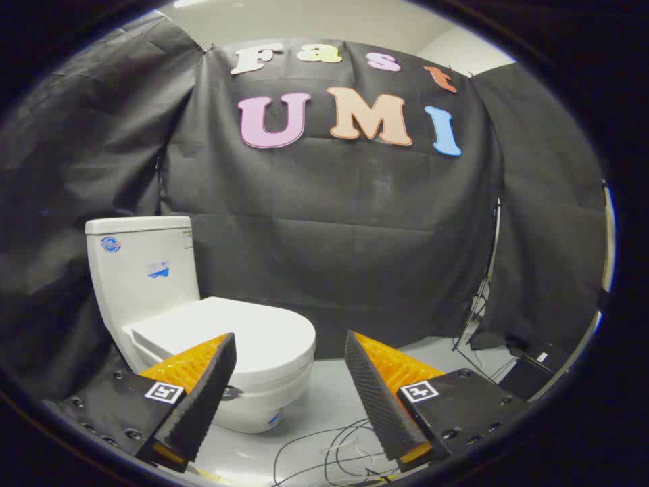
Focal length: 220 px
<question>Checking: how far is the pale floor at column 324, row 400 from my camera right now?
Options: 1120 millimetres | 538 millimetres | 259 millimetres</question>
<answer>538 millimetres</answer>
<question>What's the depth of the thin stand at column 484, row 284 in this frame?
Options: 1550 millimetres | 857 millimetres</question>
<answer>857 millimetres</answer>
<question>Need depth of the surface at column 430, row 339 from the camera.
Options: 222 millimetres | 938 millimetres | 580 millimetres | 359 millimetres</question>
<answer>938 millimetres</answer>
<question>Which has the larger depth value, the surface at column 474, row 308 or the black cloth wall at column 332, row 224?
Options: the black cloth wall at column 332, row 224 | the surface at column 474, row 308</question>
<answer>the surface at column 474, row 308</answer>
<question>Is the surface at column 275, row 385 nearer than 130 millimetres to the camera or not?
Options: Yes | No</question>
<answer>No</answer>
